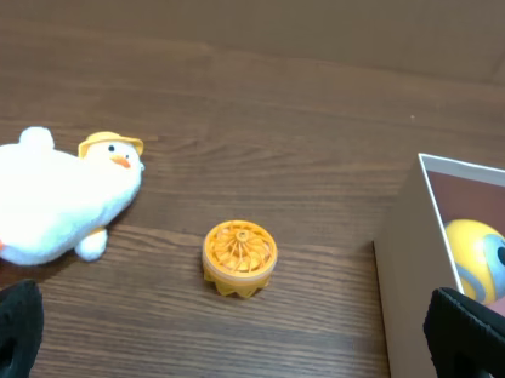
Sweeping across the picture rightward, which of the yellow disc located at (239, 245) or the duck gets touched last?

the yellow disc

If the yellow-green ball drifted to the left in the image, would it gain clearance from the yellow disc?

no

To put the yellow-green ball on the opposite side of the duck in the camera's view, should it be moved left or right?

left

